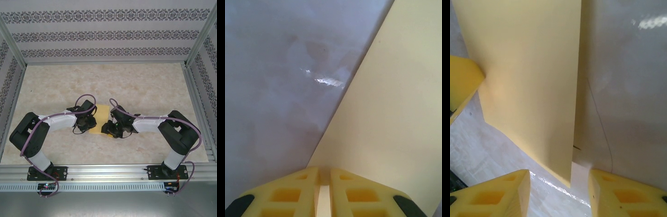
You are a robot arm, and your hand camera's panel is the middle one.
> Please verify whether the lens is less than 6 in from the paper located at (409, 113). Format: JSON
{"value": true}
> Looking at this photo, what's the depth of the spot at pixel (363, 66)? In inches, please. Format: JSON
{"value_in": 3.3}
> For this image, is the spot at pixel (258, 163) less than 1.5 in away from the camera? Format: JSON
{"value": false}
> ok so the spot at pixel (431, 113) and the spot at pixel (309, 60), which one is further away from the camera in this shot
Format: JSON
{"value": "spot at pixel (431, 113)"}
